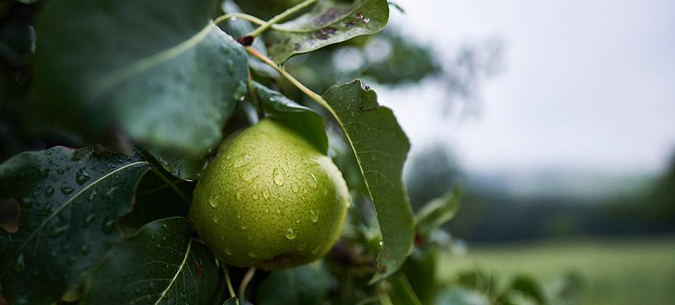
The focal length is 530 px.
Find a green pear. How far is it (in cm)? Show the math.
Pixel: (270, 199)
Edge pixels: (191, 208), (346, 191)
Size in the image = √((346 - 191)² + (208 - 191)²) = 156 px
Real size ≈ 6.1 cm
Distance = focal length · real size / size in the image = 530 · 6.1 / 156 = 20.7 cm
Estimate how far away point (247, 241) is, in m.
0.201
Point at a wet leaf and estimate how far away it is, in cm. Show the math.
Pixel: (377, 167)
Edge pixels: (355, 81), (403, 261)
Size in the image = √((403 - 355)² + (261 - 81)²) = 186 px
Real size ≈ 7.5 cm
Distance = focal length · real size / size in the image = 530 · 7.5 / 186 = 21.4 cm
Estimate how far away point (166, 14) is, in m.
0.156
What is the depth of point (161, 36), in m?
0.153
